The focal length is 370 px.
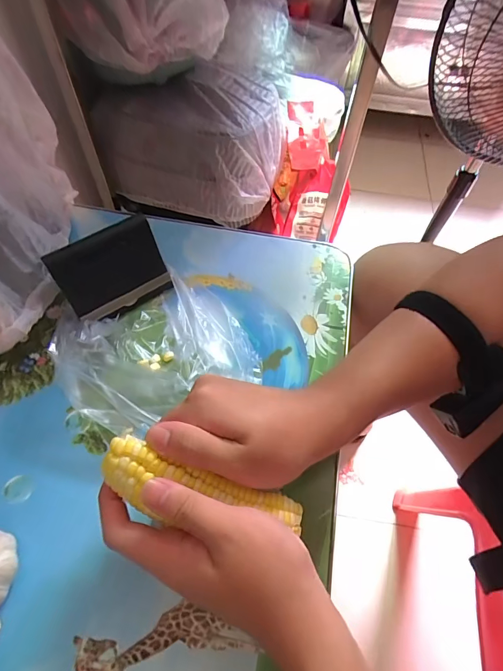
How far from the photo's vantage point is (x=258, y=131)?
2.269 feet

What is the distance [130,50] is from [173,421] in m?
0.650

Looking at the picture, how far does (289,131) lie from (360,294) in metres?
0.664

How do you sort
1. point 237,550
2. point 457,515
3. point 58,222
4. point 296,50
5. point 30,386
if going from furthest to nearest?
point 296,50 > point 457,515 > point 58,222 > point 30,386 > point 237,550

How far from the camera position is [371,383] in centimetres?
25.2

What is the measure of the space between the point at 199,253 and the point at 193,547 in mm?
304

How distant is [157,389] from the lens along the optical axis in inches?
13.03

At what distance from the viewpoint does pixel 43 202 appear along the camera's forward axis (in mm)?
391

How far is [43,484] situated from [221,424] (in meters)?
0.175

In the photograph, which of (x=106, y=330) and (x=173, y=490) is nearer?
(x=173, y=490)

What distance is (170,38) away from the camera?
0.626m

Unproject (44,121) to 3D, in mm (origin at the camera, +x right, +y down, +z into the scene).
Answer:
(-236, -244, 422)

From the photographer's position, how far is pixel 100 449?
306 millimetres

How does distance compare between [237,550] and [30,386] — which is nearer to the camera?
[237,550]

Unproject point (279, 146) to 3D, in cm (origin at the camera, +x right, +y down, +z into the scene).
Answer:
(6.2, -41.9, 82.1)

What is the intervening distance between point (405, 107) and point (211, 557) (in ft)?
5.575

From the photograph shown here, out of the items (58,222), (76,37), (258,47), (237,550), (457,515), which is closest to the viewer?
(237,550)

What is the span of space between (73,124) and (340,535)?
0.919 meters

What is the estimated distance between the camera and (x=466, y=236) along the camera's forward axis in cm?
136.7

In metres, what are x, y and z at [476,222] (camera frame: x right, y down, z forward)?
(0.815, -0.408, 1.341)

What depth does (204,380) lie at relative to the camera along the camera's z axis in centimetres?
24.7

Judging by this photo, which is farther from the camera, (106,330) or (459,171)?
(459,171)

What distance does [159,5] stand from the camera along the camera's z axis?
1.859 ft
